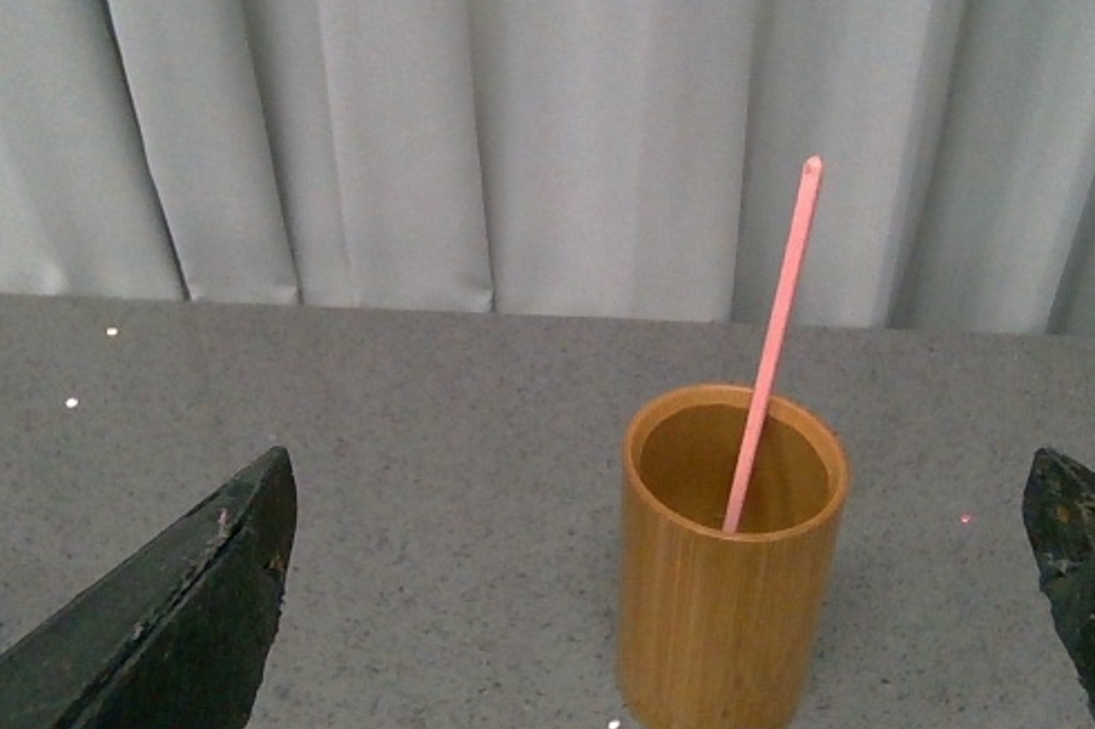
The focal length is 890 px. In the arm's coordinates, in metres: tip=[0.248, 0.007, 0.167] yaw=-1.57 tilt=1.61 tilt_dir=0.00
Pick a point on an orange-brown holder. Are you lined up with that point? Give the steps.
Orange-brown holder: at (730, 596)
Where the gripper would land, going straight down: below the picture
Error right in the picture ≈ 0.043 m
Error up in the picture ≈ 0.143 m
Picture right, in the arm's axes = (cos(yaw), sin(yaw)) = (cos(-1.57), sin(-1.57)) = (0.001, -1.000)
Picture up, in the arm's axes = (-sin(yaw), cos(yaw)) = (1.000, 0.001)
Move = error right × picture right + error up × picture up = 0.043 × (0.001, -1.000) + 0.143 × (1.000, 0.001) = (0.143, -0.043) m
New position = tip + move = (0.248, 0.007) + (0.143, -0.043) = (0.391, -0.036) m
Distance to move = √(0.143² + (-0.043)²) = 0.149 m
Lined up (within 0.02 m)? 0.149 ≥ 0.02, so no
